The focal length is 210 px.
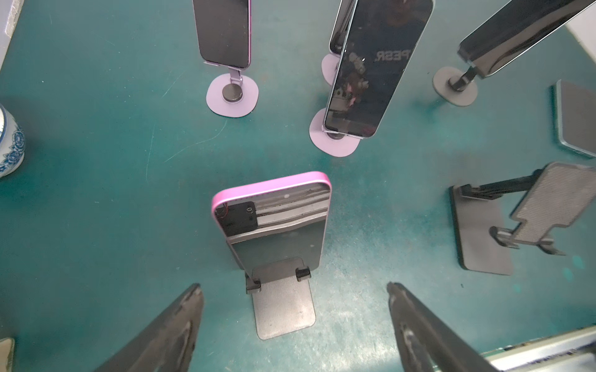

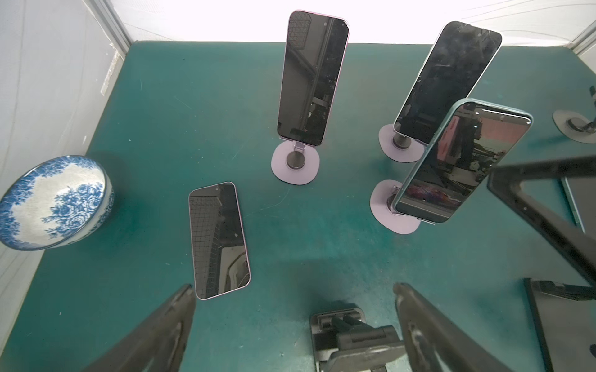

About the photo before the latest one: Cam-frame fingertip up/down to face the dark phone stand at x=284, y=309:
down
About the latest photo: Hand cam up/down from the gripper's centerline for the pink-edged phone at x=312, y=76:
up
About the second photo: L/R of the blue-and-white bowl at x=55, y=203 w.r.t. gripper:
left
